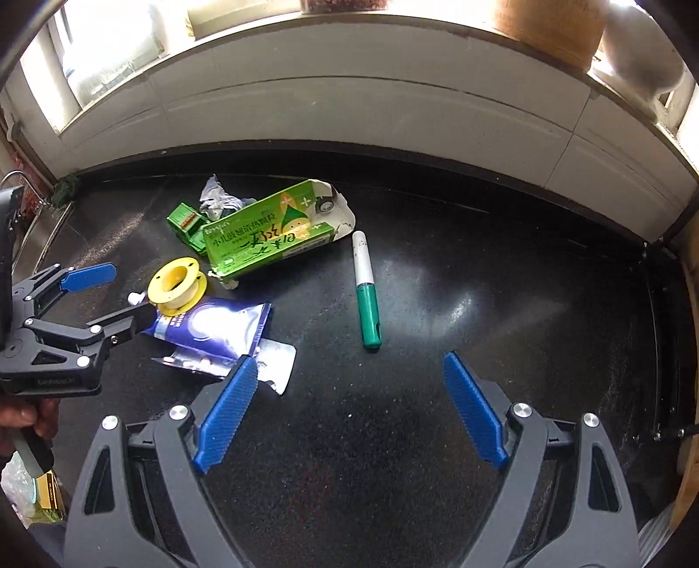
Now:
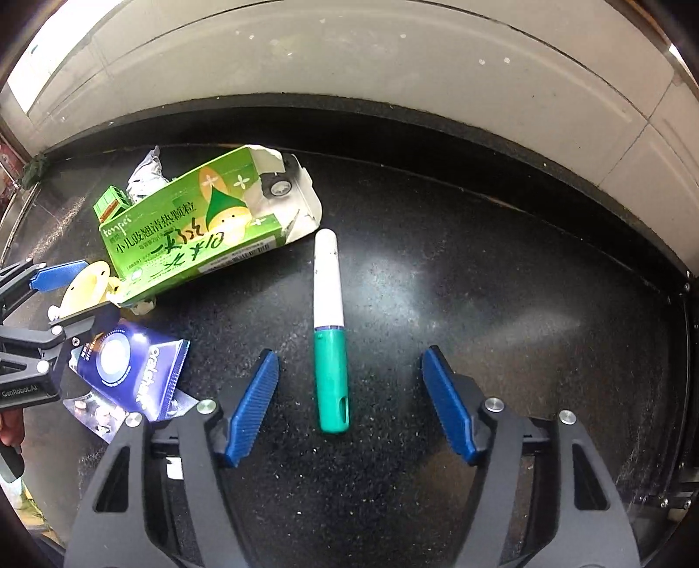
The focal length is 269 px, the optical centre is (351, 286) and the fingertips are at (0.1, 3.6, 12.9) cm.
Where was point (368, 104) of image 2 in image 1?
[375, 148]
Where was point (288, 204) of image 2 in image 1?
[331, 217]
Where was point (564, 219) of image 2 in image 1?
[519, 214]
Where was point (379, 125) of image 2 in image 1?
[384, 163]
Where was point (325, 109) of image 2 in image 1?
[348, 153]
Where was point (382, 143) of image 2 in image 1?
[387, 175]
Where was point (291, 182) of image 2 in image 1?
[333, 202]
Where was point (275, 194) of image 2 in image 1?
[322, 210]
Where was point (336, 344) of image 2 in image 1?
[371, 292]
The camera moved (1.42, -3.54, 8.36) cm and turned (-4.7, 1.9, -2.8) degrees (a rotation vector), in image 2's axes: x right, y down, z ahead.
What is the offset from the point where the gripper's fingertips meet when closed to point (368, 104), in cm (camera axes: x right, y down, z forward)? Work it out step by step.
Match in image 1: (375, 148)
Lens distortion: too large to triangulate
Depth ≈ 13.7 cm
Right of the camera ≈ 1.1 cm
Down from the camera ≈ -11.2 cm
From the fingertips = (right, down, depth) − fingertips = (1.1, -11.2, 13.7) − (0.1, 3.6, 12.9) = (1.0, -14.8, 0.8) cm
Between the fingers? no
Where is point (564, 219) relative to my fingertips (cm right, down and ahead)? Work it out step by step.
Match in image 1: (519, 214)
Lens distortion: too large to triangulate
Depth ≈ 14.5 cm
Right of the camera ≈ 15.5 cm
Down from the camera ≈ -4.9 cm
From the fingertips = (right, down, depth) − fingertips = (15.5, -4.9, 14.5) − (0.1, 3.6, 12.9) = (15.4, -8.5, 1.6) cm
Between the fingers? no
